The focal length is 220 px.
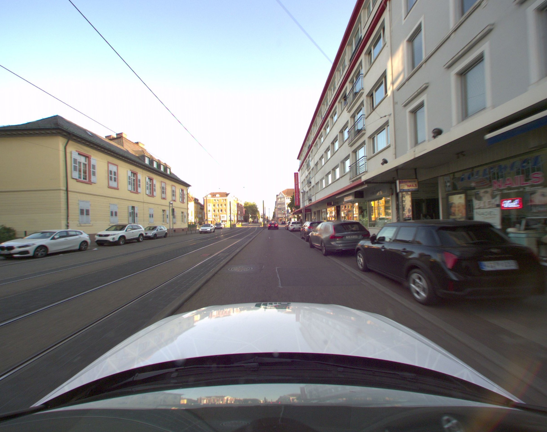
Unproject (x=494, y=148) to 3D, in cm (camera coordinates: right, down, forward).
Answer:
(644, -193, 653)

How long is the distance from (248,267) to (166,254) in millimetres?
5337

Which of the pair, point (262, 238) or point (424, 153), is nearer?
point (424, 153)

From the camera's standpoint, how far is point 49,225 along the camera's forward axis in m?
16.9

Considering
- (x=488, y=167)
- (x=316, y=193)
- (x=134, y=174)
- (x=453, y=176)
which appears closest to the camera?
(x=488, y=167)

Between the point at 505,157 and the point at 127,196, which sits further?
the point at 127,196

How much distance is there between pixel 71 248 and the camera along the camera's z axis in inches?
529

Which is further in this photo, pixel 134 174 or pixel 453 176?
pixel 134 174

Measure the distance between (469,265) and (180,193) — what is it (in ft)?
135

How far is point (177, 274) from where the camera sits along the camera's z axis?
6.21 m

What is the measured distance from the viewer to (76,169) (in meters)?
18.3

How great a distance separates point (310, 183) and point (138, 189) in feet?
81.8

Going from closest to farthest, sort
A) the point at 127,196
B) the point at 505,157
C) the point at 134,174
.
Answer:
the point at 505,157, the point at 127,196, the point at 134,174

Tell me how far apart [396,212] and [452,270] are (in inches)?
355

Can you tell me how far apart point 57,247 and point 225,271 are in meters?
12.4

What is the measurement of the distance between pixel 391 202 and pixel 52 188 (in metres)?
24.2

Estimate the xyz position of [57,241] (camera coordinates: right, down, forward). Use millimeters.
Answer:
(-12543, 1488, 12504)

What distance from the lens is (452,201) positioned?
8.13 m

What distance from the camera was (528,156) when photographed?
6168 millimetres

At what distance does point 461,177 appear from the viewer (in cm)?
763

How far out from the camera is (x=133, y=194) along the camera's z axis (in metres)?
25.9

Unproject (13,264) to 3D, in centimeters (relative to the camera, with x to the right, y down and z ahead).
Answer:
(-1209, 221, 995)

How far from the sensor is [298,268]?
7093 millimetres
